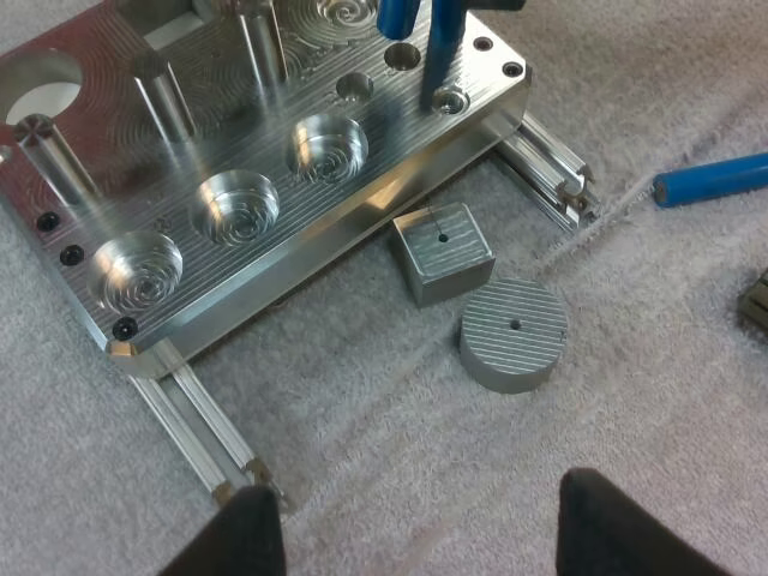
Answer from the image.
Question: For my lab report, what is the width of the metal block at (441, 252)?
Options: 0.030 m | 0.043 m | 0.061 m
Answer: 0.043 m

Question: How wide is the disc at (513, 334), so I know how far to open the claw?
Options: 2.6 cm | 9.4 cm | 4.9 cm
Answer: 4.9 cm

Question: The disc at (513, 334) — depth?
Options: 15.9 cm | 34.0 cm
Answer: 34.0 cm

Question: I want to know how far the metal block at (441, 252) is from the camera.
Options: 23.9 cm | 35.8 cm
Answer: 35.8 cm

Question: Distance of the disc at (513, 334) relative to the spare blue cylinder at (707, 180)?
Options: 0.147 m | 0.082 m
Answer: 0.147 m

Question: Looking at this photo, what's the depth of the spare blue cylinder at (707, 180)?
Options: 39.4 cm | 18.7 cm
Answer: 39.4 cm

